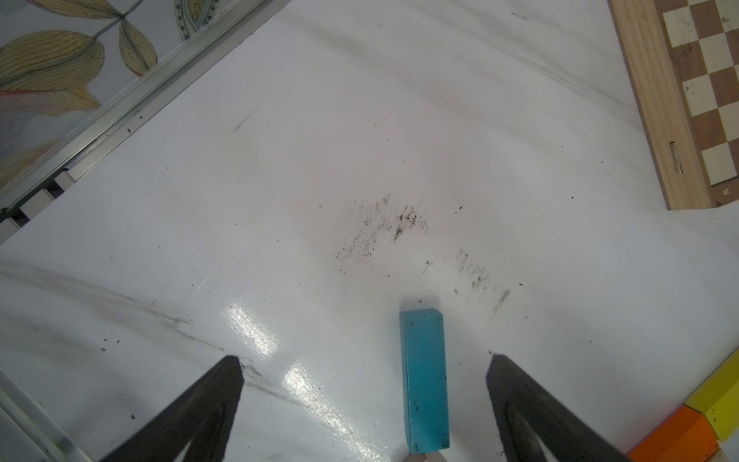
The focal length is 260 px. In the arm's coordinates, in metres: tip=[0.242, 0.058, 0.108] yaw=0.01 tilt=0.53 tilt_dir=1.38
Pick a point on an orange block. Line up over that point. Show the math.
Orange block: at (671, 446)
Going straight down, the gripper lands at: (351, 304)
Error right in the picture ≈ 0.249 m
Error up in the picture ≈ -0.107 m
Picture right, in the arm's axes = (cos(yaw), sin(yaw)) = (cos(0.01), sin(0.01)) = (1.000, 0.010)
Picture up, in the arm's axes = (-sin(yaw), cos(yaw)) = (-0.010, 1.000)
Move = error right × picture right + error up × picture up = 0.249 × (1.000, 0.010) + (-0.107) × (-0.010, 1.000) = (0.250, -0.105) m
New position = tip + move = (0.242, 0.058) + (0.250, -0.105) = (0.492, -0.047) m
Length of the move = √(0.250² + (-0.105)²) = 0.271 m
Lined up before the move (within 0.02 m)? 0.271 ≥ 0.02, so no
